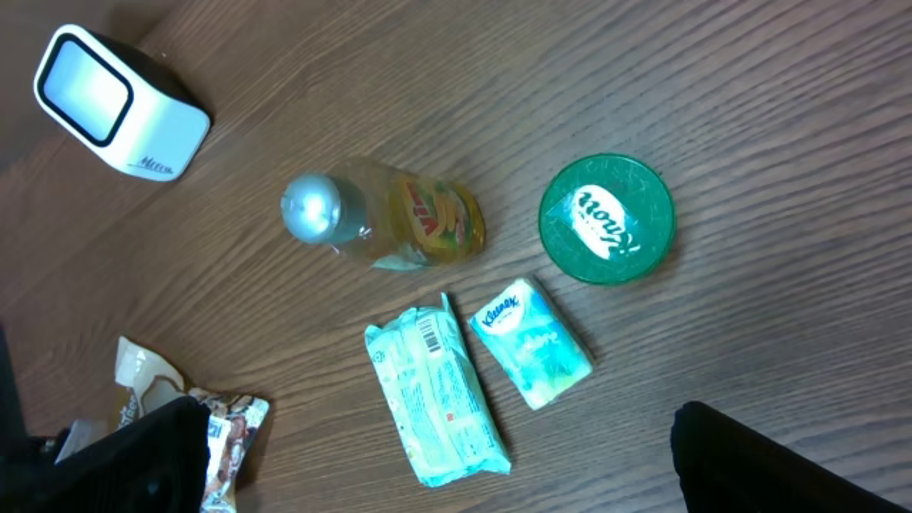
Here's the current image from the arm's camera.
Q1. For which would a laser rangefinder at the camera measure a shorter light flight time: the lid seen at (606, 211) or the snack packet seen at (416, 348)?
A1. the lid

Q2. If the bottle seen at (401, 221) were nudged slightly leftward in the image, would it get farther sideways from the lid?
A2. yes

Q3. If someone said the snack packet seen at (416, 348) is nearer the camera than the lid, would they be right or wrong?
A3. wrong

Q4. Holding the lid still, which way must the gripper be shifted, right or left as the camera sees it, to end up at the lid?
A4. right

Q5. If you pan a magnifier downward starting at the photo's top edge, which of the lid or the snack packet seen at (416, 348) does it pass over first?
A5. the lid

